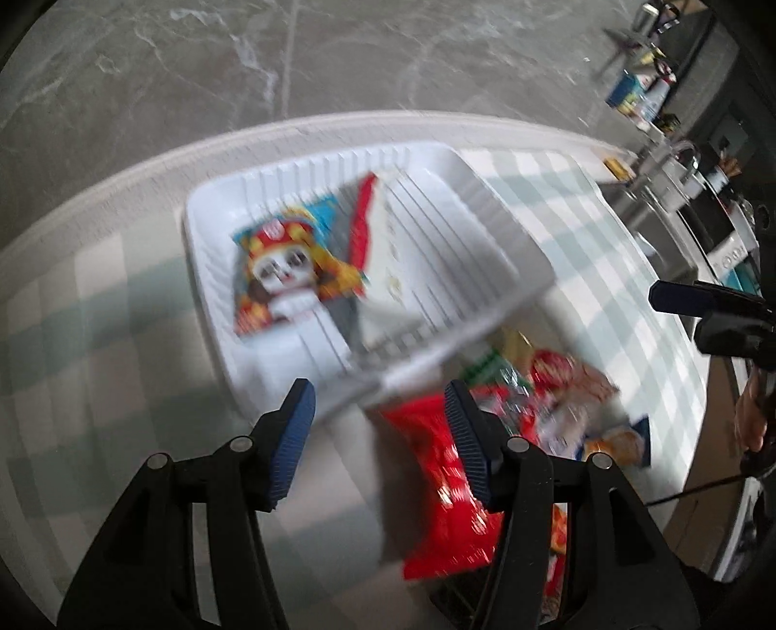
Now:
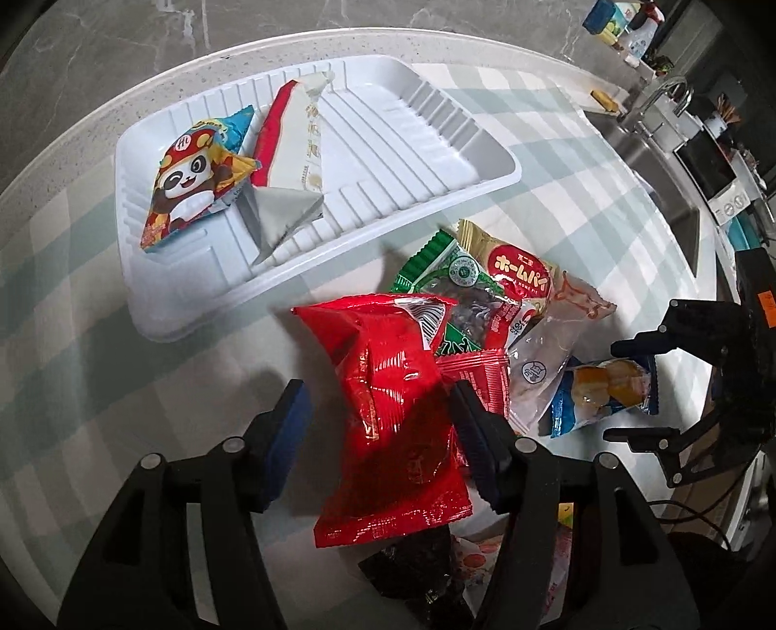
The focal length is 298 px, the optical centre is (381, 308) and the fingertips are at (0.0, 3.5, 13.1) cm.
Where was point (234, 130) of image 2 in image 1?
[324, 225]
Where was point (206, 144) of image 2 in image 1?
[305, 241]
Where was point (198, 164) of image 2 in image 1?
[297, 260]
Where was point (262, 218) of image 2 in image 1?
[362, 325]
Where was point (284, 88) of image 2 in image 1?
[365, 183]
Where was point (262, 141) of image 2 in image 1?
[354, 244]
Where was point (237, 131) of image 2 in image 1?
[327, 227]
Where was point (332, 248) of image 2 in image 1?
[414, 354]
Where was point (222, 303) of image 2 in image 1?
[322, 400]
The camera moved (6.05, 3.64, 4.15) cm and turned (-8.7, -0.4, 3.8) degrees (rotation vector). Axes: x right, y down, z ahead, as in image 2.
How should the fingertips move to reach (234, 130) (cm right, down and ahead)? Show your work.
In image 1: (324, 225)
Lens distortion: too large to triangulate
Estimated depth ~ 17.8 cm
Right of the camera ~ -11.3 cm
Down from the camera ~ -13.7 cm
Offset = (right, down, depth) - fingertips = (-11.3, -13.7, 17.8) - (0.0, 3.5, 13.1) = (-11.3, -17.2, 4.7) cm
Would the fingertips close on that exact spot? no
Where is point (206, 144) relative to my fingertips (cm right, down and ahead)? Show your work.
In image 1: (305, 241)
Lens distortion: too large to triangulate
Estimated depth ~ 15.6 cm
Right of the camera ~ -12.1 cm
Down from the camera ~ -11.3 cm
Offset = (right, down, depth) - fingertips = (-12.1, -11.3, 15.6) - (0.0, 3.5, 13.1) = (-12.1, -14.8, 2.5) cm
Would the fingertips close on that exact spot? no
